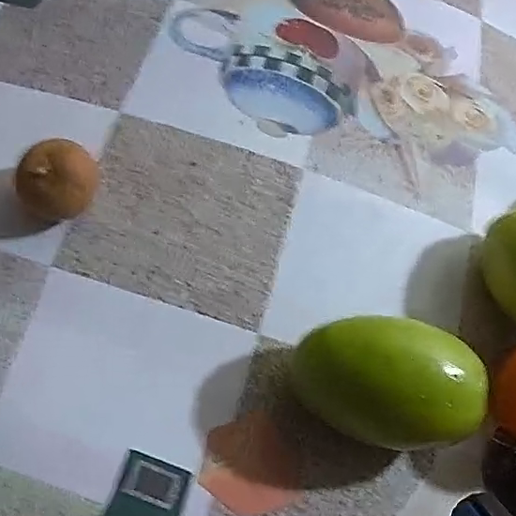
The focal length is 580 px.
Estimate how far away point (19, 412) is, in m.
0.161
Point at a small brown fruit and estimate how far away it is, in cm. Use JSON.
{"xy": [56, 185], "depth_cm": 16.1}
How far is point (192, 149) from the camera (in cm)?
19.1
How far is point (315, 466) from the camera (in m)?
0.166
